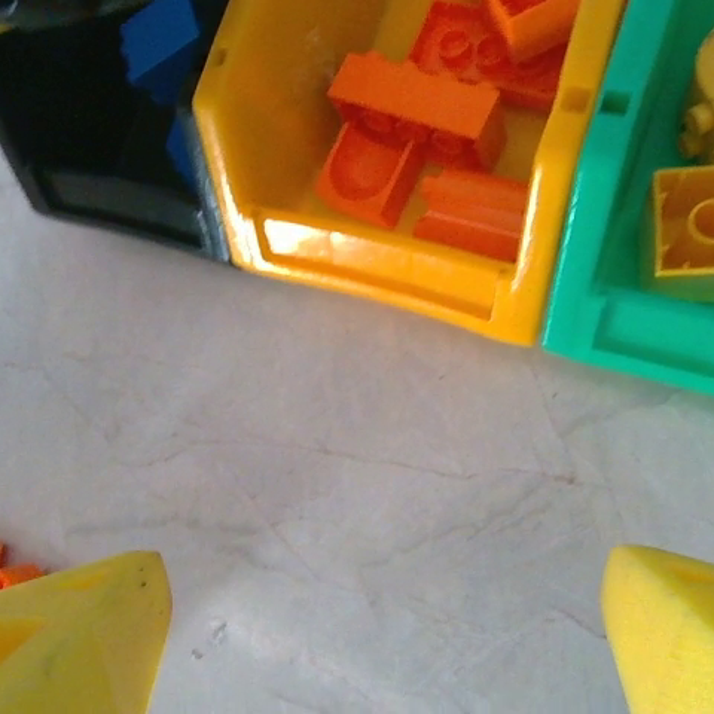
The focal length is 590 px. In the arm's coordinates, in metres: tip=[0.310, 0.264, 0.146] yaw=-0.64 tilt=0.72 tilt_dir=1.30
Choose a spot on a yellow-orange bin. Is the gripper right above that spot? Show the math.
Yellow-orange bin: pixel (381, 274)
Spot straight below the gripper: (490, 522)
Offset right in the picture ≈ -0.028 m
Offset up in the picture ≈ 0.086 m
Picture right, in the arm's axes = (cos(yaw), sin(yaw)) = (cos(-0.64), sin(-0.64)) = (0.802, -0.597)
Picture up, in the arm's axes = (-sin(yaw), cos(yaw)) = (0.597, 0.802)
Move = offset right × picture right + offset up × picture up = -0.028 × (0.802, -0.597) + 0.086 × (0.597, 0.802) = (0.029, 0.086) m
New position = tip + move = (0.310, 0.264) + (0.029, 0.086) = (0.339, 0.350) m
Distance to move = √(0.029² + 0.086²) = 0.091 m
Lined up (within 0.02 m)? 0.091 ≥ 0.02, so no
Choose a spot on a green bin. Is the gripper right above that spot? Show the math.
Green bin: pixel (679, 327)
Spot straight below the gripper: (490, 522)
Offset right in the picture ≈ 0.062 m
Offset up in the picture ≈ 0.057 m
Picture right, in the arm's axes = (cos(yaw), sin(yaw)) = (cos(-0.64), sin(-0.64)) = (0.802, -0.597)
Picture up, in the arm's axes = (-sin(yaw), cos(yaw)) = (0.597, 0.802)
Move = offset right × picture right + offset up × picture up = 0.062 × (0.802, -0.597) + 0.057 × (0.597, 0.802) = (0.084, 0.009) m
New position = tip + move = (0.310, 0.264) + (0.084, 0.009) = (0.394, 0.273) m
Distance to move = √(0.084² + 0.009²) = 0.084 m
Lined up (within 0.02 m)? 0.084 ≥ 0.02, so no
